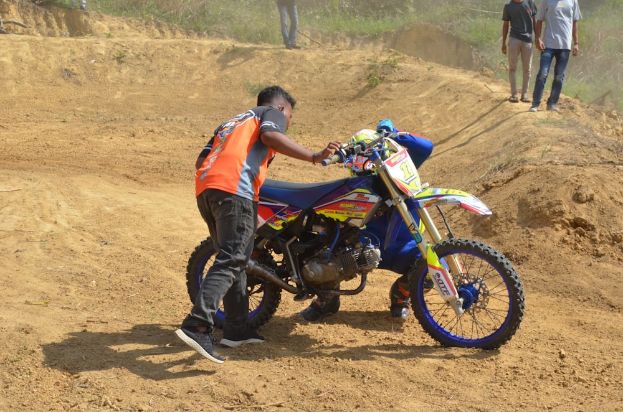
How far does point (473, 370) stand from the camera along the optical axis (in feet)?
13.5

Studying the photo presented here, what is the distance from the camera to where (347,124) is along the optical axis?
13047 millimetres

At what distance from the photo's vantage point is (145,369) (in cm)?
407

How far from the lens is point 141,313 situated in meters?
5.12

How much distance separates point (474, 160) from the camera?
9.00 metres

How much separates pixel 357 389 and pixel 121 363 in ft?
4.85

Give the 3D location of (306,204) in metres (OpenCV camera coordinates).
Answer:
(-0.04, -0.01, 4.48)

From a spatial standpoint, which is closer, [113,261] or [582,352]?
[582,352]

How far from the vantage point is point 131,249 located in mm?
6480

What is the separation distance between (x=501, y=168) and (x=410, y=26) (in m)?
12.6

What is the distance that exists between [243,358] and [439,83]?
10.0m

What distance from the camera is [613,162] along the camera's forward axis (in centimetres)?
725

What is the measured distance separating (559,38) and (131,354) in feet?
25.7

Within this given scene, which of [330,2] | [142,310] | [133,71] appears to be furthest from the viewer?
[330,2]

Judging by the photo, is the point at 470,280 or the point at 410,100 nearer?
the point at 470,280

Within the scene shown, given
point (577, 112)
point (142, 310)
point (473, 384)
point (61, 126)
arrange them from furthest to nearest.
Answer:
point (61, 126) > point (577, 112) > point (142, 310) > point (473, 384)

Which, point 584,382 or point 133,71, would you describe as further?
point 133,71

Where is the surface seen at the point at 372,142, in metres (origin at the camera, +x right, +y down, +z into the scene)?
(0.39, -0.41, 4.26)

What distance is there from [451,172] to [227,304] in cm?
530

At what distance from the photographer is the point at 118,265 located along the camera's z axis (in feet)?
19.9

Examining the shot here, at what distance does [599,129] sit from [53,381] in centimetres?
746

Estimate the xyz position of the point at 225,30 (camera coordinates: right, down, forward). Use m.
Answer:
(-2.41, -4.93, 18.48)

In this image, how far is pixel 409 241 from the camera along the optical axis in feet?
15.9
